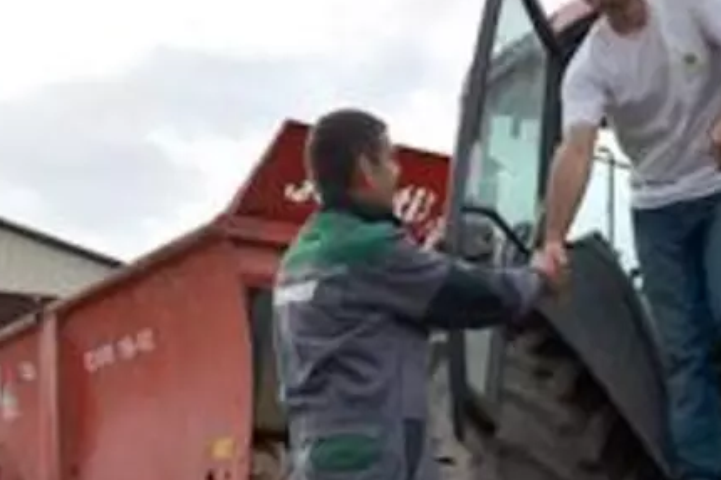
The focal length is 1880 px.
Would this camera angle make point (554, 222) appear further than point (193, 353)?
No

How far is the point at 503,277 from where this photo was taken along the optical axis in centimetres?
408

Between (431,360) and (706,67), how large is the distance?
1.06m

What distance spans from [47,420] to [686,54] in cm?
594

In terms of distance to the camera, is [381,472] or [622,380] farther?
[622,380]

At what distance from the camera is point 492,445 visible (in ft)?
15.2

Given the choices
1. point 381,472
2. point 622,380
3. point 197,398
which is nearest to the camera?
point 381,472

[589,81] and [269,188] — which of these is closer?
[589,81]

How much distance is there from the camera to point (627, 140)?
15.0ft

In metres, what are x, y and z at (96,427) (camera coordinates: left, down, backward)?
(1.32, 0.93, -9.30)

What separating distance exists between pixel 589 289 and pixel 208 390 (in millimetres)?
3643

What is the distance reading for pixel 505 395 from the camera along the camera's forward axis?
15.7 feet

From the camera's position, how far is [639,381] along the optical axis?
468cm

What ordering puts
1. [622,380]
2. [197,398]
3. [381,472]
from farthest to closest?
[197,398] > [622,380] > [381,472]

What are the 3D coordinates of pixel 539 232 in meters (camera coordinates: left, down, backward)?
(-0.46, -0.02, -4.87)

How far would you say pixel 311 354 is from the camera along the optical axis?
4.18 m

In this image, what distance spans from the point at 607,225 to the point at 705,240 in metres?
0.63

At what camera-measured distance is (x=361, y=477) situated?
13.0 feet

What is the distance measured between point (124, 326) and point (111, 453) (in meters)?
0.62

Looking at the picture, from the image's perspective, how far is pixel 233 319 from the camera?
26.7 feet

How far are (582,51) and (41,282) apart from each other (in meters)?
27.0

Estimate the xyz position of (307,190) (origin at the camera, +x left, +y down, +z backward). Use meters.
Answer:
(0.24, -0.23, -8.61)

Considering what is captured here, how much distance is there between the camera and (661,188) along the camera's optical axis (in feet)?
14.7
